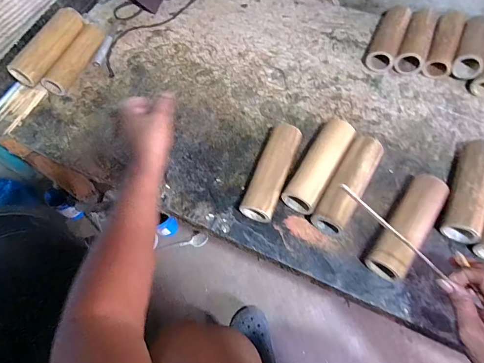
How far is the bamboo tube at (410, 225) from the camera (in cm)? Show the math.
Endpoints: (438, 178), (379, 276)
Real size ≈ 18.4 cm
Apparent size = √((438 − 379)² + (276 − 178)²) = 114 px
Focal length ≈ 330 px
Depth = focal length × real size / apparent size = 330 × 18.4 / 114 = 53.3 cm
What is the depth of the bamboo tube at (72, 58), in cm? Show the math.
Endpoints: (99, 27), (48, 91)
Real size ≈ 18.8 cm
Apparent size = √((99 − 48)² + (91 − 27)²) = 82 px
Depth = focal length × real size / apparent size = 330 × 18.8 / 82 = 75.7 cm
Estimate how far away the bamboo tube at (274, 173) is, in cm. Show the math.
Endpoints: (289, 124), (252, 220)
Real size ≈ 18.3 cm
Apparent size = √((289 − 252)² + (220 − 124)²) = 103 px
Depth = focal length × real size / apparent size = 330 × 18.3 / 103 = 58.6 cm
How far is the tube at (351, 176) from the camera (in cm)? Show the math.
Endpoints: (374, 138), (322, 232)
Real size ≈ 18.4 cm
Apparent size = √((374 − 322)² + (232 − 138)²) = 107 px
Depth = focal length × real size / apparent size = 330 × 18.4 / 107 = 56.7 cm
